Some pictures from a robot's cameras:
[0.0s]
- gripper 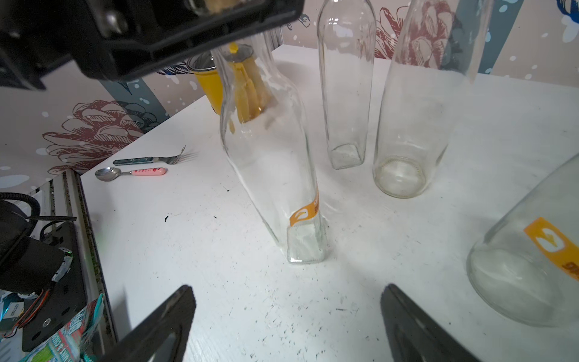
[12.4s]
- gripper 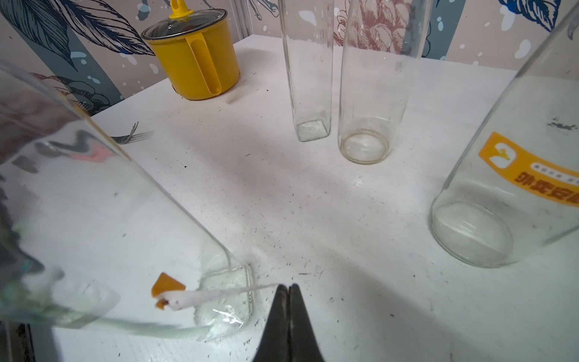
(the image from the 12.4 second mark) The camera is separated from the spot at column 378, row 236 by 21.4 centimetres.
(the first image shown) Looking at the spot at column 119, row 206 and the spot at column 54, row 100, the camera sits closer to the spot at column 119, row 206.
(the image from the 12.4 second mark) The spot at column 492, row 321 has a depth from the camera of 16.0 centimetres.
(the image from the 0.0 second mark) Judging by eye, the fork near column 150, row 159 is 45.5 centimetres from the camera.
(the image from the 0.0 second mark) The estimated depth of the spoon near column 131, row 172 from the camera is 44.2 centimetres.
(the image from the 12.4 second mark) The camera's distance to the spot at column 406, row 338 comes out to 16.0 centimetres.
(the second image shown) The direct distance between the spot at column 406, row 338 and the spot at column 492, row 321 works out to 6.9 centimetres.
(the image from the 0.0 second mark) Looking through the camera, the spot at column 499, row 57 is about 39.6 centimetres away.
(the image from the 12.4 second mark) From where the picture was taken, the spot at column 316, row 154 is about 30.2 centimetres away.
